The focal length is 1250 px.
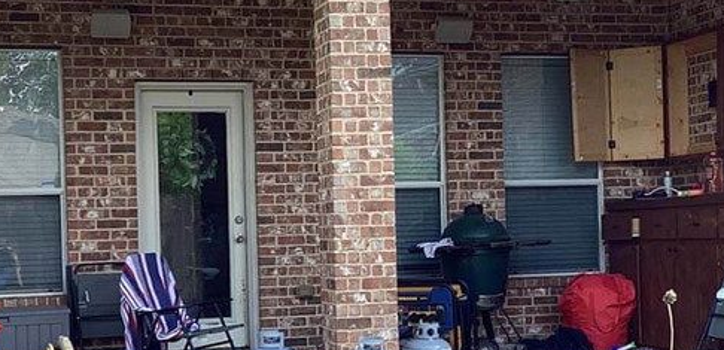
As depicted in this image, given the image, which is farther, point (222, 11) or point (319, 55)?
point (222, 11)

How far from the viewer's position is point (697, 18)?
29.7ft

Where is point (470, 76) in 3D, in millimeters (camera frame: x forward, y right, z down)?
(9138, 792, -721)

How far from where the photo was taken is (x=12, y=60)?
8.32 meters

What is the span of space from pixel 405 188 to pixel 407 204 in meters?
0.12

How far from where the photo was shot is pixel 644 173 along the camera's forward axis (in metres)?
9.43

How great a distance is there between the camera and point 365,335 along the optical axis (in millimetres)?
6743

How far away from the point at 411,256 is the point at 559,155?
138 cm

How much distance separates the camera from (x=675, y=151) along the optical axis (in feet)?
30.0

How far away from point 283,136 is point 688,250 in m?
2.85

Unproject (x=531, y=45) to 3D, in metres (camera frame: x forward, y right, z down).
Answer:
(9.28, 1.26, -0.97)

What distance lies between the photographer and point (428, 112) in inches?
360

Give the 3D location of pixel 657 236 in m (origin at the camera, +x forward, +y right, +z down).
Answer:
(8.69, 2.06, 0.42)

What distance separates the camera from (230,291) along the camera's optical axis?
8762mm

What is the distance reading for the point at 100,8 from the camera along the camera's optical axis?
8.42 m

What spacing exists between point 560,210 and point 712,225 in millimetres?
1538

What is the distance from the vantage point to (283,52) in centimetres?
876

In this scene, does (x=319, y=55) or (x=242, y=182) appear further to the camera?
(x=242, y=182)

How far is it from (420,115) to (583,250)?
5.30ft

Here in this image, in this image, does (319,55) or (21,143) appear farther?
(21,143)

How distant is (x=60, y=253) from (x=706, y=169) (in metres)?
4.47
